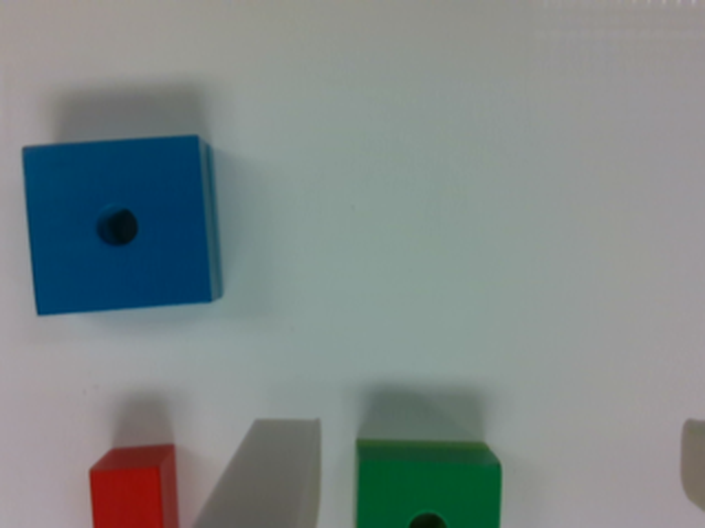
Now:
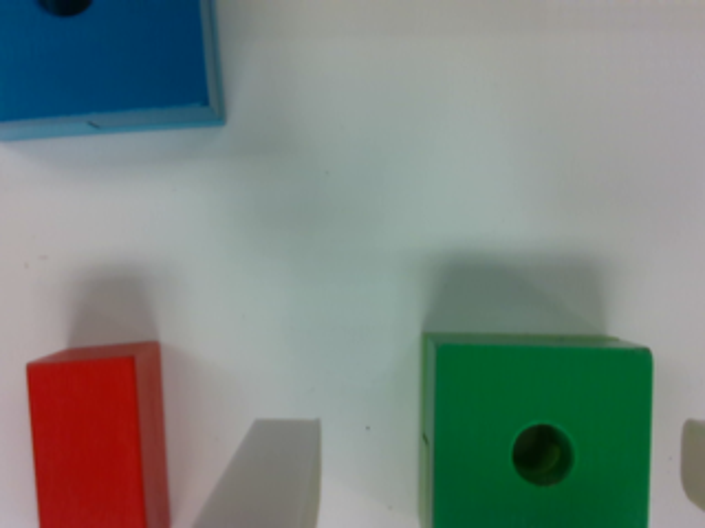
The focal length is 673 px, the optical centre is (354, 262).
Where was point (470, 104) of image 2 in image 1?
[392, 281]
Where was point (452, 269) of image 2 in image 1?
[378, 395]
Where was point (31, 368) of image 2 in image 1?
[92, 472]
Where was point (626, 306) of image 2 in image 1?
[499, 422]
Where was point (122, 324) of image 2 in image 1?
[149, 431]
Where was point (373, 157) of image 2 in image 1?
[324, 317]
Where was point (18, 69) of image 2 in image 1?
[86, 278]
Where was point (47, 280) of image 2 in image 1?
[98, 401]
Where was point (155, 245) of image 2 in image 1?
[172, 377]
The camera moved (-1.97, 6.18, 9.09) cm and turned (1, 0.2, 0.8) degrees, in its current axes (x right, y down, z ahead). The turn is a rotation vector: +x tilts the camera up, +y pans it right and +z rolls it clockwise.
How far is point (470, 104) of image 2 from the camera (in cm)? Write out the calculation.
Same point in image 1: (392, 281)
Lens distortion: small
Without the rotation = (392, 281) rotated by (-1, -0.2, -0.8) degrees = (390, 292)
Disparity in y = 292 − 104 = 188 px
Pixels from centre = 292 − 262 = 30 px
Depth = (focal length × move down − pixels from centre × move ahead) ÷ disparity = (673 × 6.18 − 30 × 9.09) ÷ 188 = (4159.14 − 272.7) ÷ 188 = 3886.44 ÷ 188 = 20.7 cm
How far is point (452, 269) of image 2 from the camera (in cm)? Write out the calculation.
Same point in image 1: (378, 395)
Lens distortion: small
Without the rotation = (378, 395) rotated by (-1, -0.2, -0.8) degrees = (378, 407)
Disparity in y = 407 − 269 = 138 px
Pixels from centre = 407 − 262 = 145 px
Depth = (focal length × move down − pixels from centre × move ahead) ÷ disparity = (673 × 6.18 − 145 × 9.09) ÷ 138 = (4159.14 − 1318.05) ÷ 138 = 2841.09 ÷ 138 = 20.6 cm
